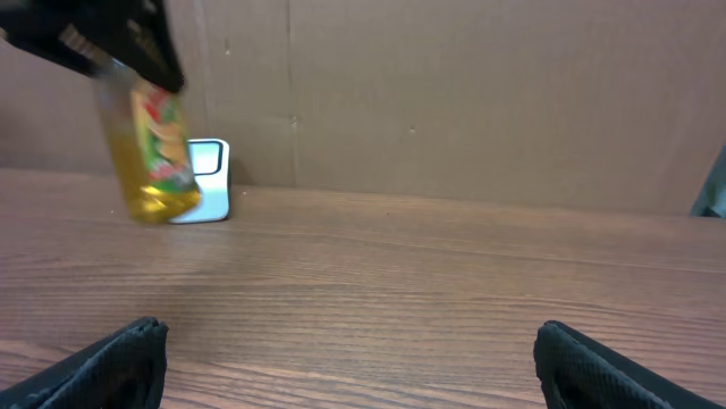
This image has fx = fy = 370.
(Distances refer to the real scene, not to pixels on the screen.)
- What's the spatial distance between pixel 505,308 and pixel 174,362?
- 32 centimetres
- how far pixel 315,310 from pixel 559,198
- 46 centimetres
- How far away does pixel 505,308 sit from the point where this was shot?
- 38 centimetres
